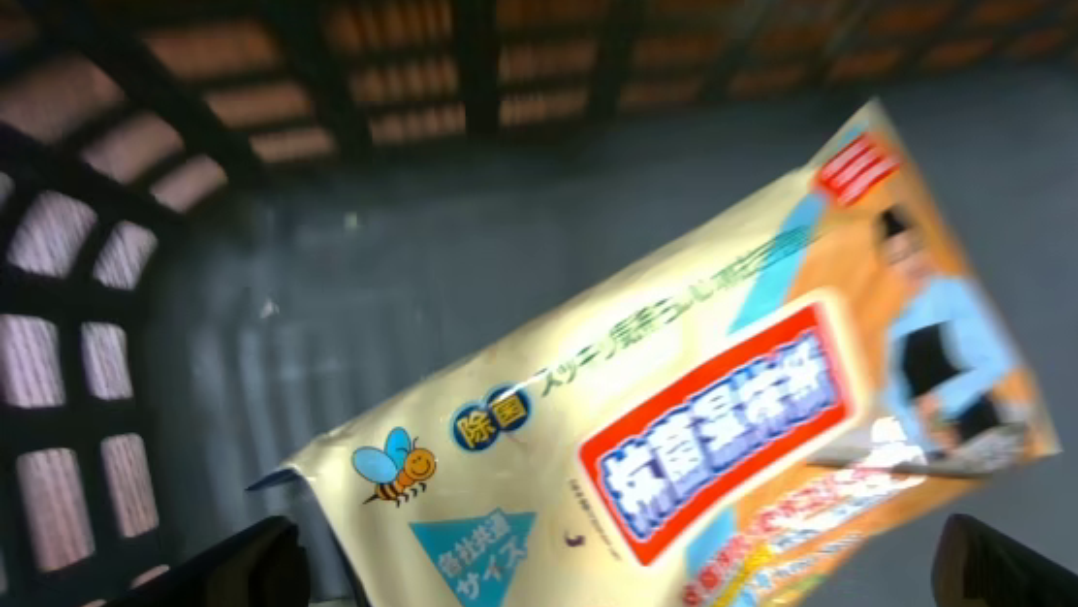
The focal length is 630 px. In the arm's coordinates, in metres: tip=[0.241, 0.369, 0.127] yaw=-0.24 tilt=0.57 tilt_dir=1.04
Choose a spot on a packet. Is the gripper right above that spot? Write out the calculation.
Packet: at (602, 499)
Spot straight below the gripper: (569, 480)
Error right in the picture ≈ 0.009 m
Error up in the picture ≈ -0.005 m
Picture right, in the arm's axes = (cos(yaw), sin(yaw)) = (cos(-0.24), sin(-0.24)) = (0.971, -0.238)
Picture up, in the arm's axes = (-sin(yaw), cos(yaw)) = (0.238, 0.971)
Move = error right · picture right + error up · picture up = 0.009 · (0.971, -0.238) + (-0.005) · (0.238, 0.971) = (0.008, -0.007) m
New position = tip + move = (0.241, 0.369) + (0.008, -0.007) = (0.249, 0.362) m
Distance to move = √(0.008² + (-0.007)²) = 0.011 m
Lined up (within 0.02 m)? 0.011 < 0.02, so yes
